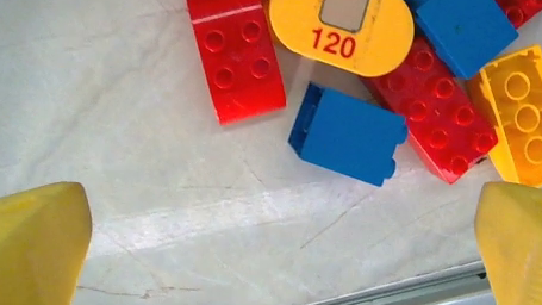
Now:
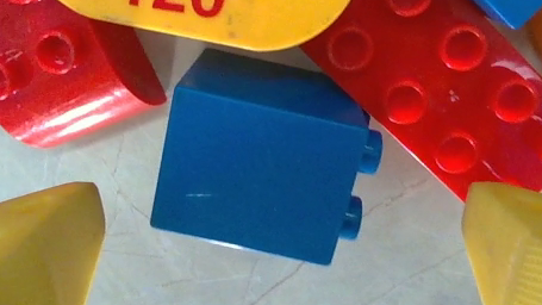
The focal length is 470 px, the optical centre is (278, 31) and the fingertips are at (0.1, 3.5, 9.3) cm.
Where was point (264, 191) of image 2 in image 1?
[356, 143]
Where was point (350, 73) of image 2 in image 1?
[394, 93]
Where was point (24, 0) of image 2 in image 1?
[252, 40]
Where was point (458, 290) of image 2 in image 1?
[424, 238]
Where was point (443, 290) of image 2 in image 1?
[416, 237]
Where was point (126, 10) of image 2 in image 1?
[311, 49]
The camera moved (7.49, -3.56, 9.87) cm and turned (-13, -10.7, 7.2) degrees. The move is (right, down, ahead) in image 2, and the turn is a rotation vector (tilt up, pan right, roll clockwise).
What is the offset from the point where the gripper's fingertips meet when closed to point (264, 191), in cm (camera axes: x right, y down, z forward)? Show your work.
Match in image 1: (356, 143)
Lens distortion: small
Corrected for the turn = (356, 143) rotated by (13, 10.7, -7.2) degrees = (454, 21)
Disparity in x = 454 - 264 = 190 px
Pixels from centre = 454 - 278 = 176 px
Depth = (focal length × move right - pixels from centre × move ahead) / disparity = (470 × 7.49 - 176 × 9.87) / 190 = (3520.3 - 1737.12) / 190 = 1783.18 / 190 = 9.4 cm
Right of the camera = (x - centre x) × depth / focal length = (264 - 278) × 9.4 / 470 = -0.3 cm
Down from the camera = (y - centre y) × depth / focal length = (191 - 31) × 9.4 / 470 = 3.2 cm
Offset = (right, down, depth) - fingertips = (-0.3, 3.2, 9.4) - (0.1, 3.5, 9.3) = (-0.4, -0.3, 0.1) cm
Between the fingers? yes
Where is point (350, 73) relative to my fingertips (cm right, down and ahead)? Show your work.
Match in image 1: (394, 93)
Lens distortion: small
Corrected for the turn = (394, 93) rotated by (13, 10.7, -7.2) degrees = (493, -36)
Disparity in x = 493 - 350 = 143 px
Pixels from centre = 493 - 278 = 215 px
Depth = (focal length × move right - pixels from centre × move ahead) / disparity = (470 × 7.49 - 215 × 9.87) / 143 = (3520.3 - 2122.05) / 143 = 1398.25 / 143 = 9.8 cm
Right of the camera = (x - centre x) × depth / focal length = (350 - 278) × 9.8 / 470 = 1.5 cm
Down from the camera = (y - centre y) × depth / focal length = (73 - 31) × 9.8 / 470 = 0.9 cm
Offset = (right, down, depth) - fingertips = (1.5, 0.9, 9.8) - (0.1, 3.5, 9.3) = (1.4, -2.6, 0.5) cm
Between the fingers? no
